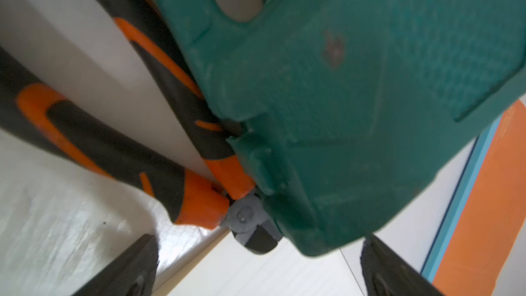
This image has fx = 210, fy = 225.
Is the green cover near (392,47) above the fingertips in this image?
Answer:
yes
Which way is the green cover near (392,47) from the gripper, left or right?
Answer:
right
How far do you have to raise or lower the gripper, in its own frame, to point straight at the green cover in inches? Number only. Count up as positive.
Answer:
3.2
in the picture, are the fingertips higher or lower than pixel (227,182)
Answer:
lower
